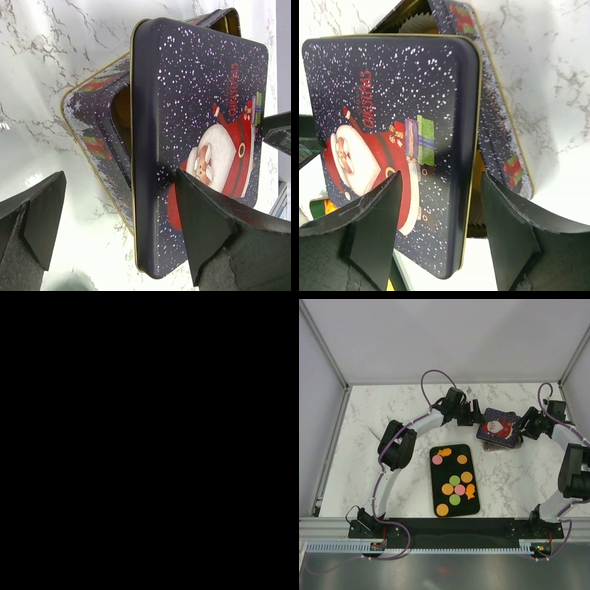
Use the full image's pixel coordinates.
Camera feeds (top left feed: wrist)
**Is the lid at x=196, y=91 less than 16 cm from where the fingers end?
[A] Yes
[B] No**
A

